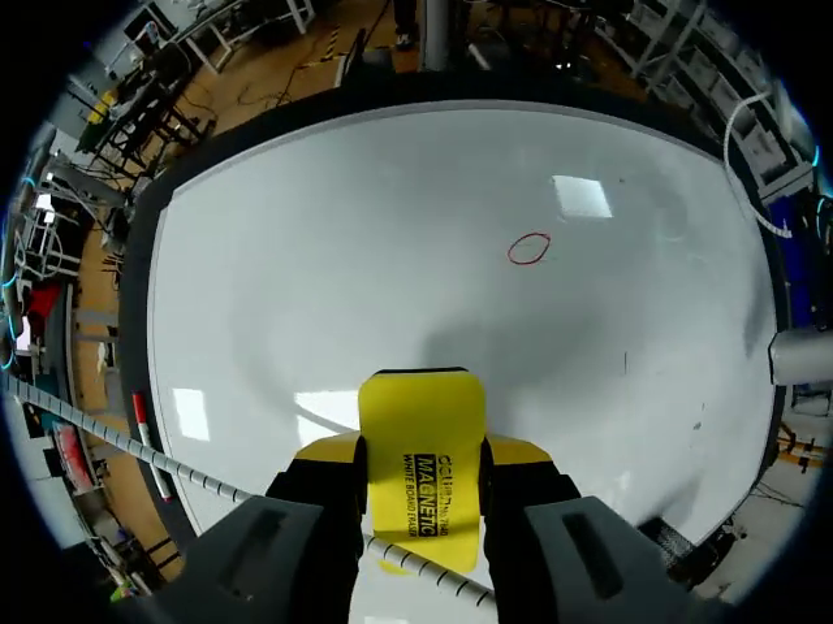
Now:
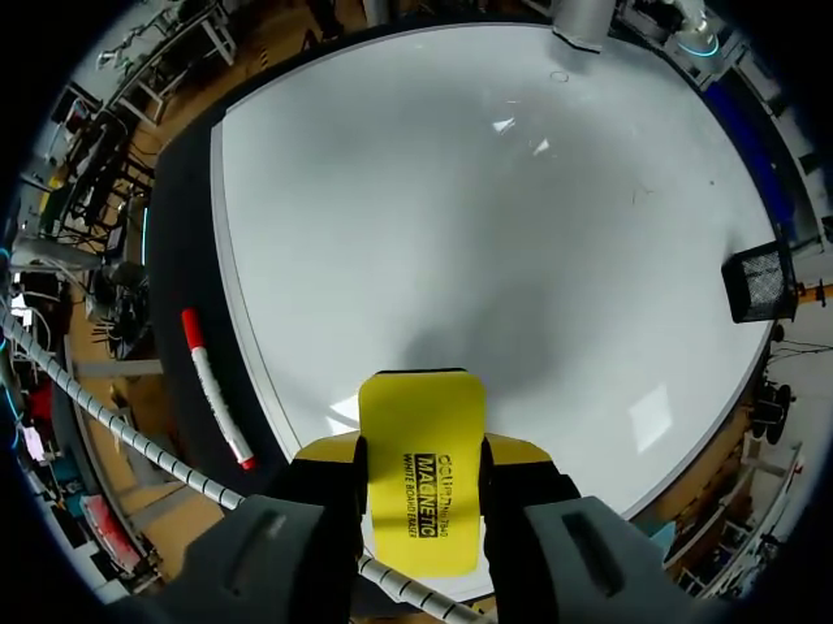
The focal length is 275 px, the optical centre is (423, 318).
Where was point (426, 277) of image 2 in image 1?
[252, 481]
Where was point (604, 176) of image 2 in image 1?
hidden
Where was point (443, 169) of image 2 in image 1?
[276, 405]
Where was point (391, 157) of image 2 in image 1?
[242, 369]
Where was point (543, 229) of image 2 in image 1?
hidden
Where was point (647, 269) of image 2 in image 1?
hidden
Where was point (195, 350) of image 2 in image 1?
[141, 424]
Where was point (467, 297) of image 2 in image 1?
hidden
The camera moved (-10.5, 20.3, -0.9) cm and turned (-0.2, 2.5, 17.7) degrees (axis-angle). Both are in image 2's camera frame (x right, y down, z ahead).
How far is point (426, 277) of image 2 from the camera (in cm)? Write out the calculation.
In image 1: (252, 481)
Lens distortion: too large to triangulate
Depth ≈ 17.2 cm
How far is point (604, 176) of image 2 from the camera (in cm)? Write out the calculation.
In image 1: hidden, so can't triangulate
Depth ≈ 17.5 cm
